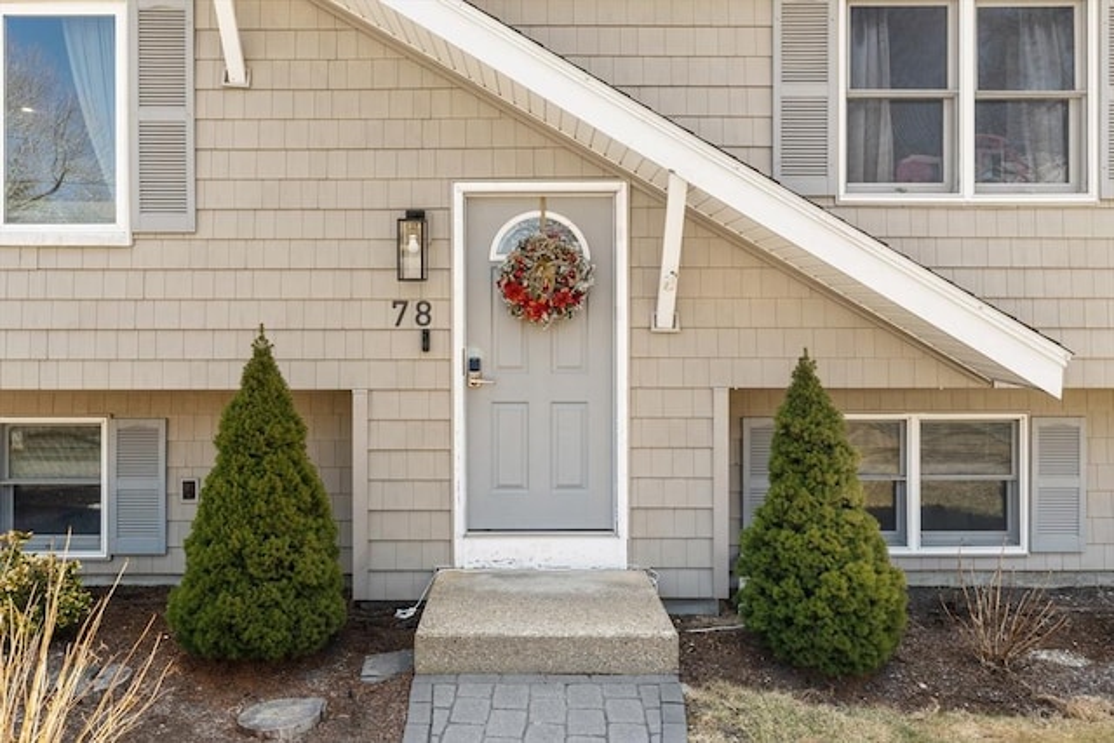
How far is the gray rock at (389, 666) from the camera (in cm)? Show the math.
Edge pixels: (361, 670), (412, 662)
True size ≈ 24.9 cm
Size in pixels = √((412 − 361)² + (670 − 662)²) = 52 px
Focal length ≈ 890 px
Depth = focal length × true size ÷ size in pixels = 890 × 24.9 ÷ 52 = 426.2 cm
